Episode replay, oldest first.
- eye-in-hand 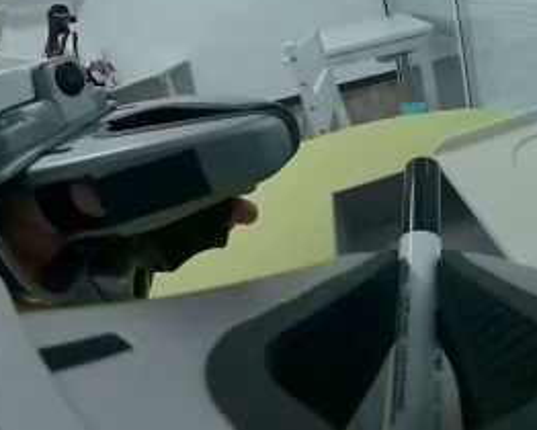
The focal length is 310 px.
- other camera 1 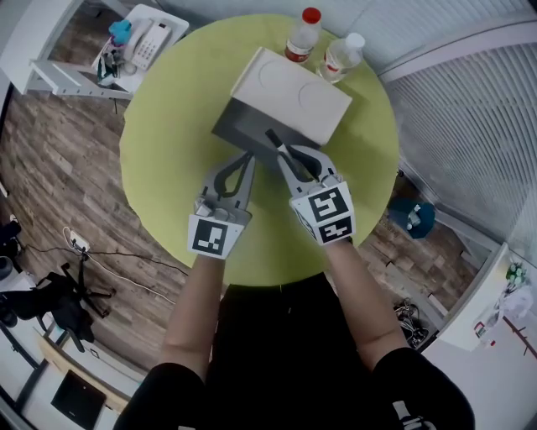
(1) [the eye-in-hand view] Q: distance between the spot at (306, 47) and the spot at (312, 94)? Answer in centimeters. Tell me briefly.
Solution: Around 14 centimeters, point to point.
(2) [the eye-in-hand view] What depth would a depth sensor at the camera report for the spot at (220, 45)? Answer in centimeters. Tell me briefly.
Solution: Estimated at 301 centimeters.
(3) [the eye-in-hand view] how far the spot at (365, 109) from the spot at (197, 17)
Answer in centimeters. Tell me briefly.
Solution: Estimated: 197 centimeters.
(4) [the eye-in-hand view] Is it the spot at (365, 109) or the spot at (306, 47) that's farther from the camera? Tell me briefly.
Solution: Farther: the spot at (365, 109)
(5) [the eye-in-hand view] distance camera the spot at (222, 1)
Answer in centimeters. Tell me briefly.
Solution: About 274 centimeters.
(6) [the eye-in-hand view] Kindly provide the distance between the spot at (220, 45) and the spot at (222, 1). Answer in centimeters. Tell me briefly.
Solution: About 45 centimeters, straight-line.
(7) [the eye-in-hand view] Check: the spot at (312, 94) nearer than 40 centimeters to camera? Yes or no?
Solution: no
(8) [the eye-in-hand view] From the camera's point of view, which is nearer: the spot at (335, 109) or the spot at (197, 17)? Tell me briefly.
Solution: The spot at (335, 109), it seems.
